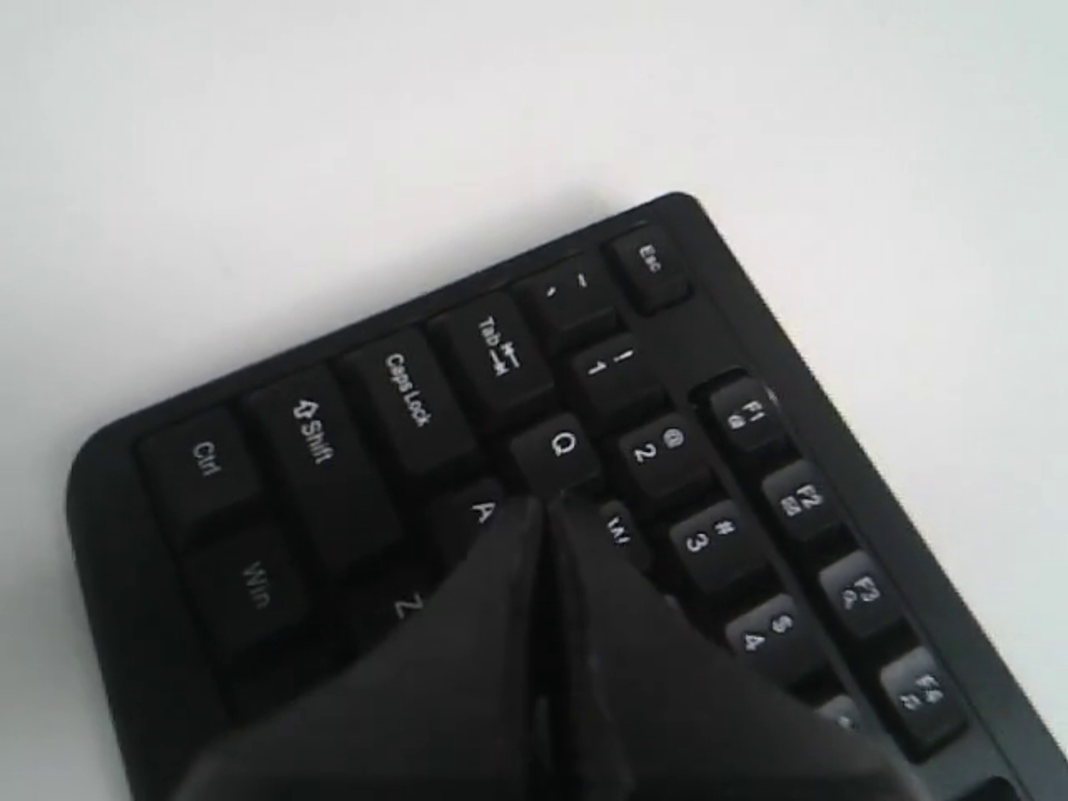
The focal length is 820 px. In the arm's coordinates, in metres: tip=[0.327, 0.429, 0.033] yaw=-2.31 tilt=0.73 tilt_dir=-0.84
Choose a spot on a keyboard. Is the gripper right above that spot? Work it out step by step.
Keyboard: pixel (279, 513)
Spot straight below the gripper: (513, 623)
Offset right in the image: about -0.044 m
Offset up in the image: about 0.017 m
Image right, in the arm's axes = (cos(yaw), sin(yaw)) = (cos(-2.31), sin(-2.31)) = (-0.674, -0.739)
Image up, in the arm's axes = (-sin(yaw), cos(yaw)) = (0.739, -0.674)
Move = offset right * image right + offset up * image up = -0.044 * (-0.674, -0.739) + 0.017 * (0.739, -0.674) = (0.042, 0.021) m
Target = tip + move = (0.327, 0.429) + (0.042, 0.021) = (0.369, 0.450) m
Distance to move = sqrt(0.042^2 + 0.021^2) = 0.047 m
Lined up (within 0.02 m)? 0.047 >= 0.02, so no
